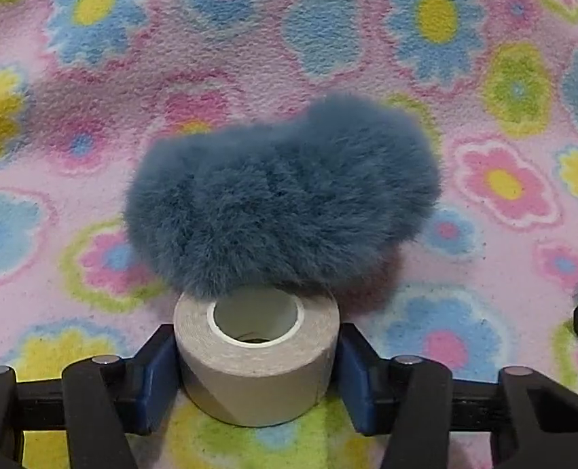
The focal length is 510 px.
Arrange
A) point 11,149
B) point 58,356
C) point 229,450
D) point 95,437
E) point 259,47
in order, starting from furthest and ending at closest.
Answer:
point 259,47 → point 11,149 → point 58,356 → point 229,450 → point 95,437

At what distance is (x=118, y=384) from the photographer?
10.6 cm

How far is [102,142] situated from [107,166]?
0.015 meters

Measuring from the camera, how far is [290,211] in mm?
134

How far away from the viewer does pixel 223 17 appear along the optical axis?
0.244 meters

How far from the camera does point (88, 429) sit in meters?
0.075

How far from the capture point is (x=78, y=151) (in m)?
0.237

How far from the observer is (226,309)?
14.7 cm

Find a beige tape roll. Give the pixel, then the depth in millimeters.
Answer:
[253, 391], 126 millimeters

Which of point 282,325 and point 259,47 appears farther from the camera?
point 259,47

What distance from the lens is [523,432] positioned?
0.241ft

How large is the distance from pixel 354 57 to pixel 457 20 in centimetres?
6.8

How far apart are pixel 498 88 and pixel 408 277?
0.153 metres

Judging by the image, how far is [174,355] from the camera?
13.5 cm

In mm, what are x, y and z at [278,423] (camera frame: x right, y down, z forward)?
(-2, 54, 138)

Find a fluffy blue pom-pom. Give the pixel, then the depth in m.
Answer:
[280,212], 0.134 m

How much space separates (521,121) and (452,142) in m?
0.051

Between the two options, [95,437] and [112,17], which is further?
[112,17]

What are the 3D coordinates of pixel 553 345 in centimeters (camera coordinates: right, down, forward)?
(9.7, 4.1, 16.4)
